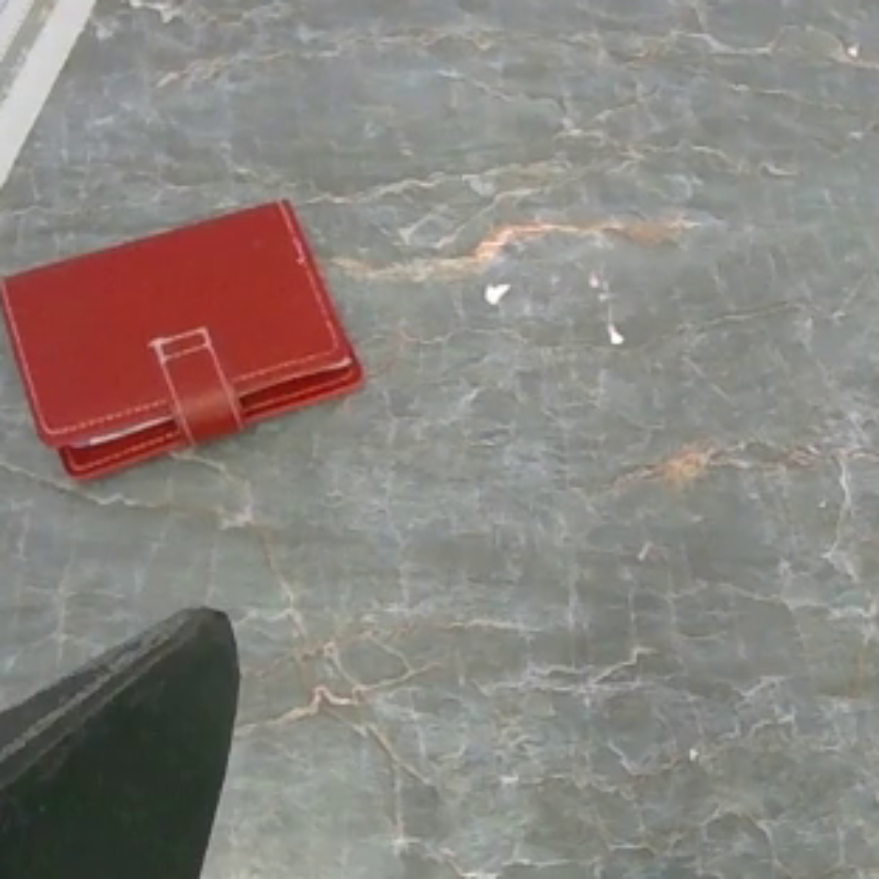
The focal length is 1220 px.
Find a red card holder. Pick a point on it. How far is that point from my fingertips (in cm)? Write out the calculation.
Where the fingertips would meet: at (580, 635), depth ≈ 14.9 cm
Red card holder: at (176, 336), depth ≈ 40.8 cm
Forward = object depth − fingertip depth = 40.8 − 14.9 = 25.9 cm
Right of the fingertips ≈ -13.9 cm
Down from the fingertips ≈ -6.8 cm
Straight-line distance = √(forward² + right² + down²) = √(25.9² + (-13.9)² + (-6.8)²) = 30.2 cm
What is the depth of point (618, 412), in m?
0.45
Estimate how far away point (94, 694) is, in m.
0.11
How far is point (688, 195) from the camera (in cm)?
49.0
